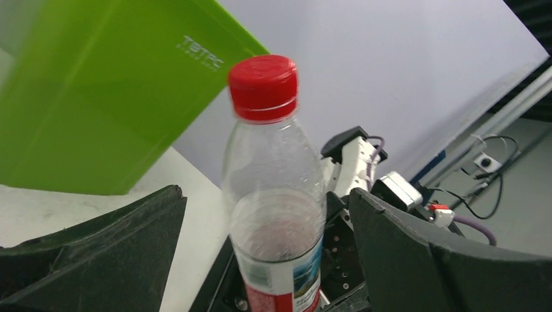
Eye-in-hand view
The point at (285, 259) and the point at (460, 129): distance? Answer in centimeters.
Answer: 84.8
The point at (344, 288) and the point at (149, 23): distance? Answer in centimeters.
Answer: 36.7
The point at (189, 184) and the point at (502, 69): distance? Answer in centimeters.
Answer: 89.3
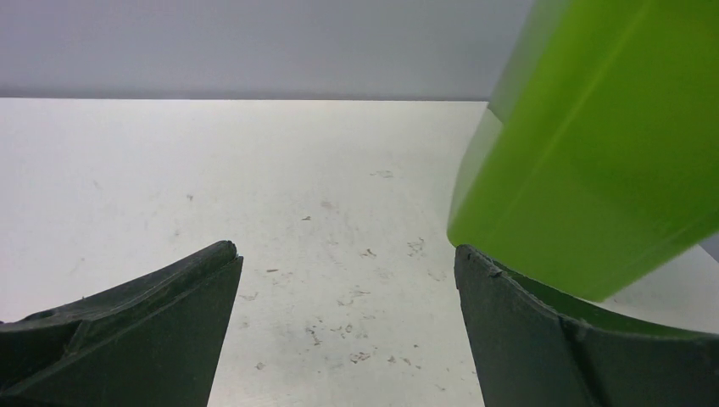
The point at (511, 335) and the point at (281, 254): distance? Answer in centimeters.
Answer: 38.3
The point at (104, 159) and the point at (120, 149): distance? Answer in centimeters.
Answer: 2.7
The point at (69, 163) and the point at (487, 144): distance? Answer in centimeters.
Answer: 53.8
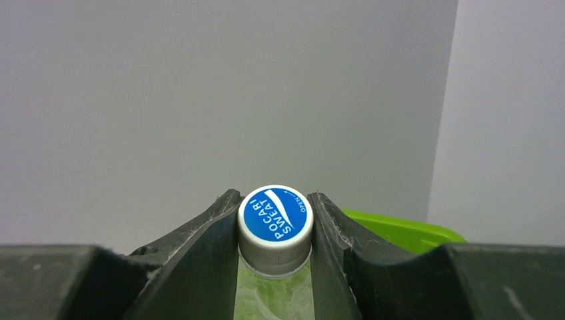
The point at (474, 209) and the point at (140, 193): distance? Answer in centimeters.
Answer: 73.9
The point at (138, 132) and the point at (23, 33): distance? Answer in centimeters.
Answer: 22.0
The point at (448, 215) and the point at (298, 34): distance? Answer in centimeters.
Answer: 59.9
